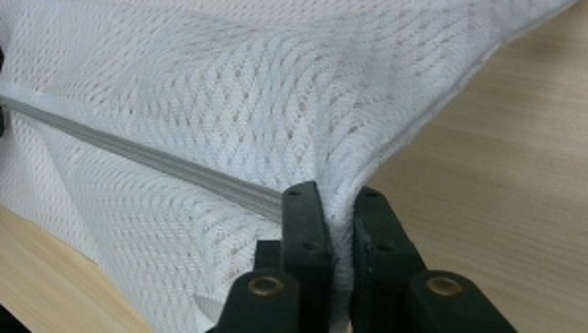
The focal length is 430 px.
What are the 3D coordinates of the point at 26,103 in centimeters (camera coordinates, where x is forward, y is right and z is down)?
(30.2, -18.9, -4.4)

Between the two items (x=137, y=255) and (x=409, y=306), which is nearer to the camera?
(x=409, y=306)

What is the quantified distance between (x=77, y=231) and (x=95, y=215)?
37 mm

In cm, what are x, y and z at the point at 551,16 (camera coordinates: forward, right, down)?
(16.0, 9.4, -5.5)

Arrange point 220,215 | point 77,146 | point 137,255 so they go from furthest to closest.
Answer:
point 77,146 → point 137,255 → point 220,215

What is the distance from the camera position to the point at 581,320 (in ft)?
0.463

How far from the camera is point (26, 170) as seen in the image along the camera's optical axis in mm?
304

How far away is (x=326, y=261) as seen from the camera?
0.247 feet

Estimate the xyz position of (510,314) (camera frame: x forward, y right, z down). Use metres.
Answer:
(0.151, 0.078, 0.053)

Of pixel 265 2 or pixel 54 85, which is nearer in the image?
pixel 265 2

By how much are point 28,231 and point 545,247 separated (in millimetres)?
317

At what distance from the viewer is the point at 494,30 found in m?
0.146

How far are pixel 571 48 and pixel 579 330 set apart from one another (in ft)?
0.340

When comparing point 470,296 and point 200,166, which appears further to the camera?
point 200,166

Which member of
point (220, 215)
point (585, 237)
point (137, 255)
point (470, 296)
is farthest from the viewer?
point (137, 255)

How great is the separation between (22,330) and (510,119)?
0.416 meters

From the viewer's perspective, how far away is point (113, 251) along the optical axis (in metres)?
0.230

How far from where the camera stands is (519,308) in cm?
15.0

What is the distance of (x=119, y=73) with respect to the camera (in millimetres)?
247

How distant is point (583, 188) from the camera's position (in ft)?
0.496

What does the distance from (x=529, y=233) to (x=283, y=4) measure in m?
0.167

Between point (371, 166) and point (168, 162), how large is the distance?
0.418 ft

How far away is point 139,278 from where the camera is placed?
0.706ft
